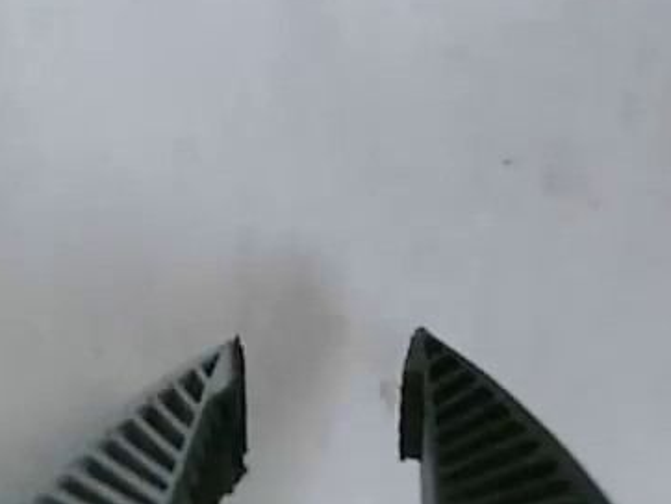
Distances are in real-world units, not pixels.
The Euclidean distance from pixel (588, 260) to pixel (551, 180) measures 0.7 in.
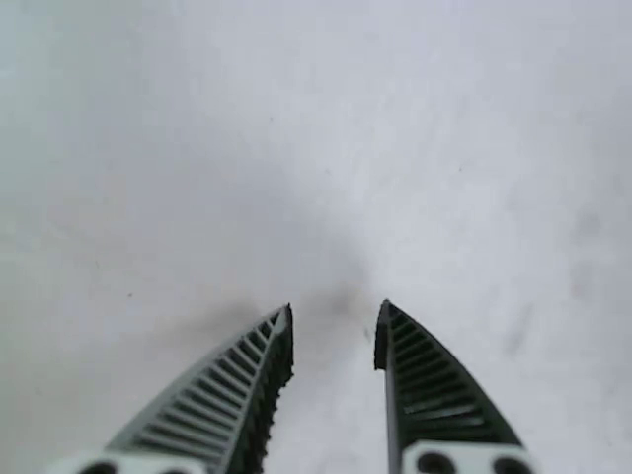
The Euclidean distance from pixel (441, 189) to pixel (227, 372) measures 3.2 in.
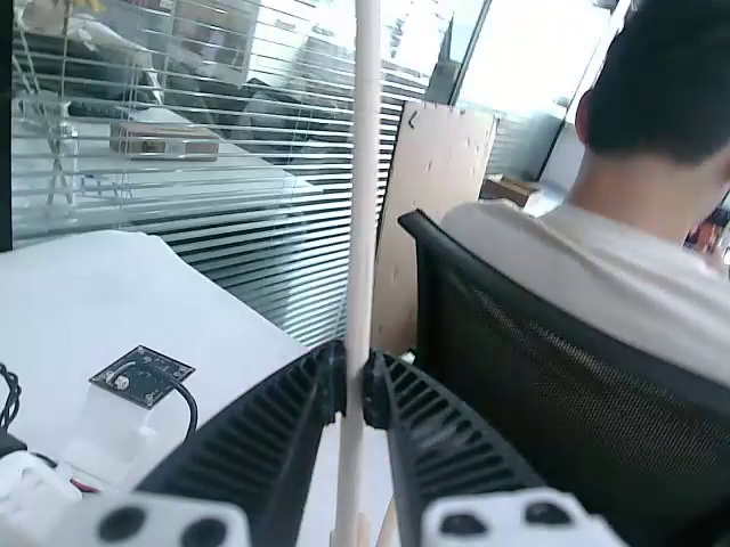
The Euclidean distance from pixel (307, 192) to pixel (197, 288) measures 19.0 in.
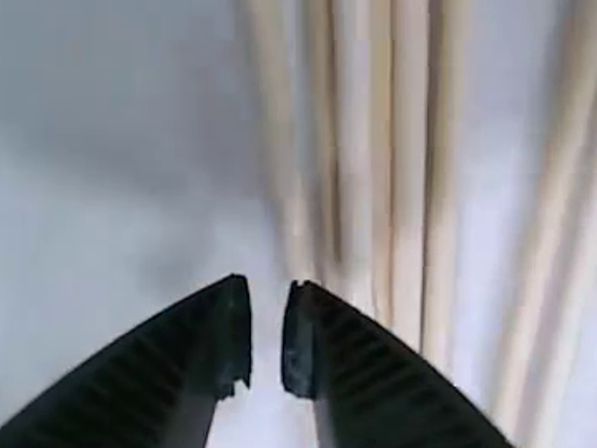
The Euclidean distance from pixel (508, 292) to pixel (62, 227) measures 3.5 in.
